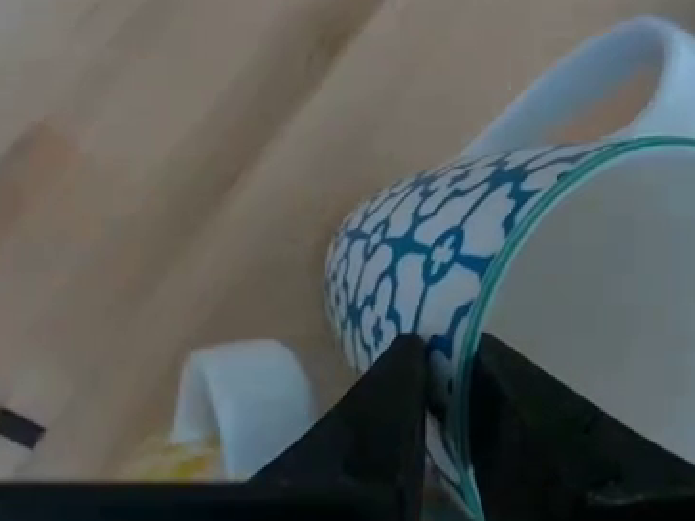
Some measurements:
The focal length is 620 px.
Figure out whether the spot at pixel <408, 202> or the spot at pixel <401, 71> is nearer the camera.
Answer:
Of the spot at pixel <401, 71> and the spot at pixel <408, 202>, the shallower in depth is the spot at pixel <408, 202>.
How far from the camera would you say the spot at pixel <611, 202> is? (Unit: inches) No need to be exact.
Answer:
The z-distance from the camera to the spot at pixel <611, 202> is 5 inches.
Need to know how much deeper the spot at pixel <207, 305> is than the spot at pixel <565, 414>. (Unit: inches) No need to be exact.
Answer:
Subtracting the depth of the spot at pixel <565, 414> from that of the spot at pixel <207, 305> gives 11 inches.
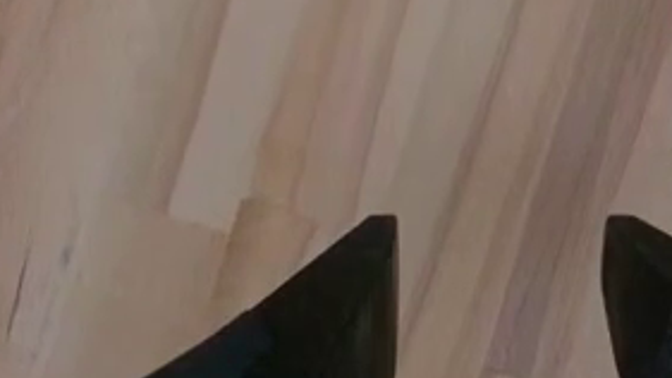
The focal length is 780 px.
How far from the camera would you say the spot at pixel <582, 156> is? (Unit: inches) No need to be exact.
Answer:
The z-distance from the camera to the spot at pixel <582, 156> is 10 inches.
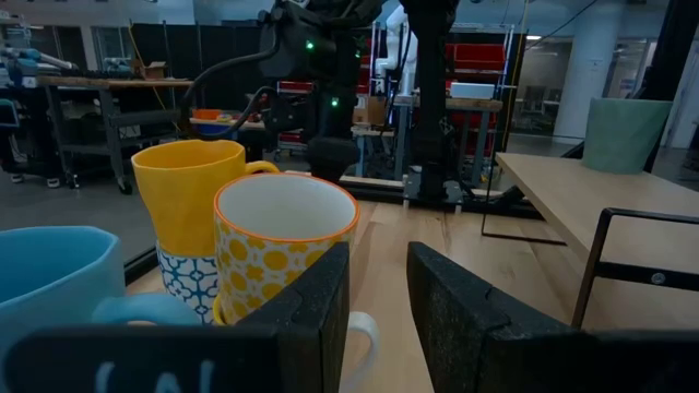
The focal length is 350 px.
How far from the camera would you say the spot at pixel <679, 210> is? (Unit: inches) No need to be exact.
Answer:
The z-distance from the camera to the spot at pixel <679, 210> is 14 inches.
